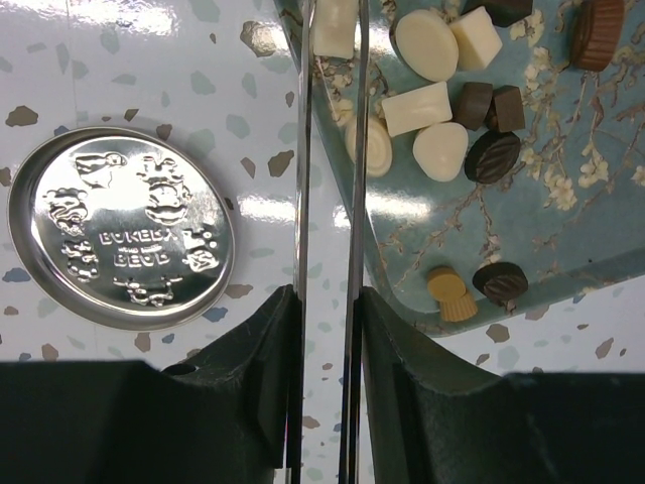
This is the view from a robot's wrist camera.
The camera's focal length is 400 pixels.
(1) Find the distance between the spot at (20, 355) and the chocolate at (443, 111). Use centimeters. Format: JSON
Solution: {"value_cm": 34.2}
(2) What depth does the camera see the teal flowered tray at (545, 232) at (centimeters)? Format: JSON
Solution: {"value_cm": 27.1}
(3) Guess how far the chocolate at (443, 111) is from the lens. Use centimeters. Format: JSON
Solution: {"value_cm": 21.9}
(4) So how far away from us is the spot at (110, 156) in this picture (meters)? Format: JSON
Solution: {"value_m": 0.239}
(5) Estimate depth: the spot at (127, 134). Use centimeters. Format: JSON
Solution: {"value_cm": 23.4}
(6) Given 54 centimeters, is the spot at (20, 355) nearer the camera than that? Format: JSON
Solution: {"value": true}
